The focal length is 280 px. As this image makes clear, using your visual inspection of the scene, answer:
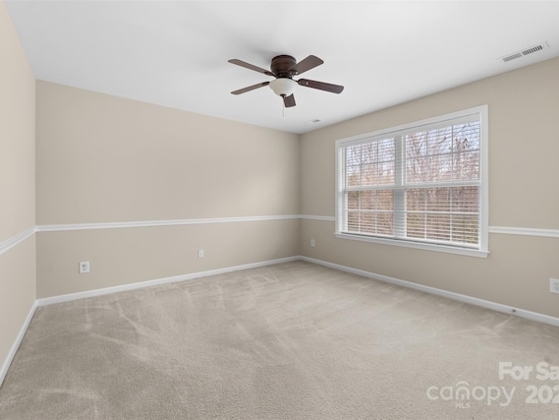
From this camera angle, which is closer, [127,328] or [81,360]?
[81,360]

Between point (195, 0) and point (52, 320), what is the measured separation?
306 centimetres

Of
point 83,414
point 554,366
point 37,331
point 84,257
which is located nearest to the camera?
point 83,414

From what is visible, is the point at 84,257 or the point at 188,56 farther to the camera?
the point at 84,257

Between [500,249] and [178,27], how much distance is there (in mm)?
3622

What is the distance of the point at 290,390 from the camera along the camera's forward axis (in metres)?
1.71

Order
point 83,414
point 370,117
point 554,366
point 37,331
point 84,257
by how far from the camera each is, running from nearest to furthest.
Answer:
point 83,414 < point 554,366 < point 37,331 < point 84,257 < point 370,117

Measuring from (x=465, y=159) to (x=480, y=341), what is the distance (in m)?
1.94

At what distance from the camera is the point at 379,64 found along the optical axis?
8.83 ft

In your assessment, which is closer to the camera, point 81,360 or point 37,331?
point 81,360

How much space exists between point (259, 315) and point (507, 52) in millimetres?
3326

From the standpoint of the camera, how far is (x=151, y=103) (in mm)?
3797

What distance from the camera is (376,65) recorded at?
2711 millimetres

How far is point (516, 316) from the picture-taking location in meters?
2.73

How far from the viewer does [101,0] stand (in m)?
1.88

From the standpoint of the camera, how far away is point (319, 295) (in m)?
3.44

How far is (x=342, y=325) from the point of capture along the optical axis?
2.62m

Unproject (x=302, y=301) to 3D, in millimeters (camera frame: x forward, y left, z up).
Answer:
(3245, -264, -1052)

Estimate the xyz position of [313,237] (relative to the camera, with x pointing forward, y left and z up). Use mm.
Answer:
(5201, -641, -508)

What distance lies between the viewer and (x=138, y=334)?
2459 mm

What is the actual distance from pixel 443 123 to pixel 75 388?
164 inches

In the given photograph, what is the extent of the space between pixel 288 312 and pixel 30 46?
333 cm

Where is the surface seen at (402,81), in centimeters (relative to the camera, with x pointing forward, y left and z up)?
(304, -134, 140)
